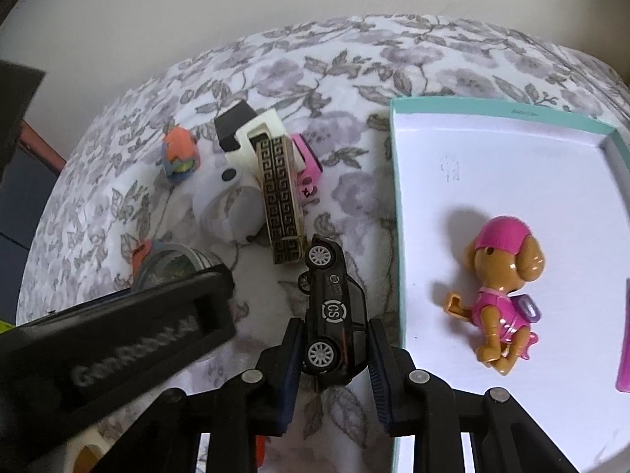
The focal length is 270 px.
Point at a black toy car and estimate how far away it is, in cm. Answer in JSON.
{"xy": [335, 317], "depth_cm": 10.8}
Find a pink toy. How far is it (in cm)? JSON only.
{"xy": [308, 178], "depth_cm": 17.8}
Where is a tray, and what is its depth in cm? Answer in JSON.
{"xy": [471, 160], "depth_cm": 17.0}
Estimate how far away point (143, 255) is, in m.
0.188
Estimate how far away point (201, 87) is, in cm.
30.9
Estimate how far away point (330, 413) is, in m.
0.137
